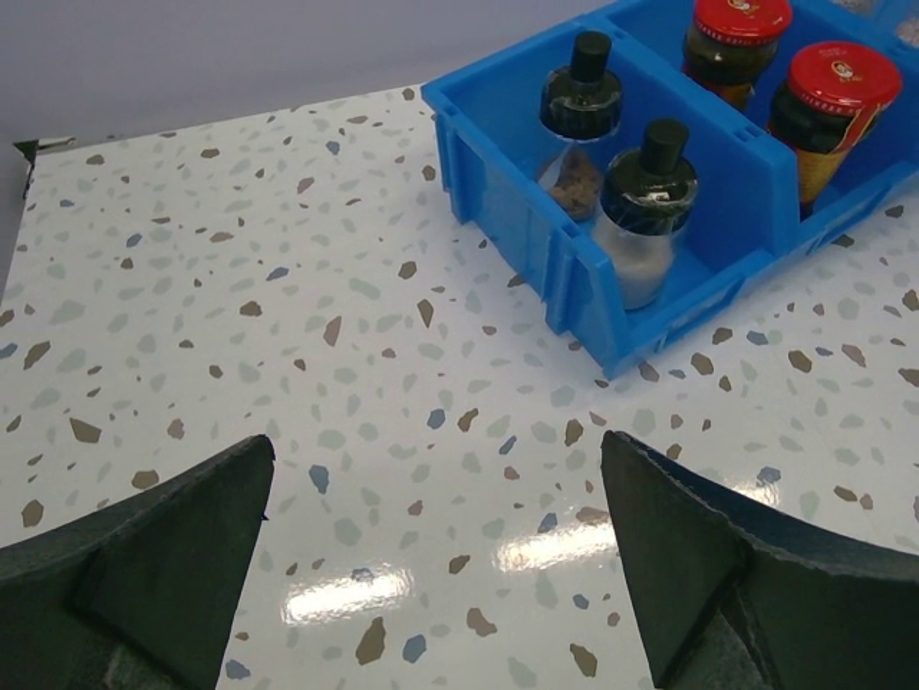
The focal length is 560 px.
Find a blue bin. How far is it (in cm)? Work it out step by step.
Pixel: (744, 233)
Endpoints: (496, 243), (877, 27)
Apparent span = √((877 - 496)² + (243 - 27)²) = 438 px
Real span ≈ 32.4 cm
Depth = focal length × real span / apparent span = 560 × 32.4 / 438 = 41.4 cm
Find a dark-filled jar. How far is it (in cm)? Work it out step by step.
Pixel: (834, 94)
Endpoints: (779, 89), (853, 144)
Apparent span = √((853 - 779)² + (144 - 89)²) = 92 px
Real span ≈ 5.9 cm
Depth = focal length × real span / apparent span = 560 × 5.9 / 92 = 35.9 cm
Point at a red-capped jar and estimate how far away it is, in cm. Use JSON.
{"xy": [733, 36], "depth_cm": 38.0}
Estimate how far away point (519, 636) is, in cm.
32.7
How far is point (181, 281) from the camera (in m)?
0.471
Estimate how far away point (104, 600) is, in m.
0.077
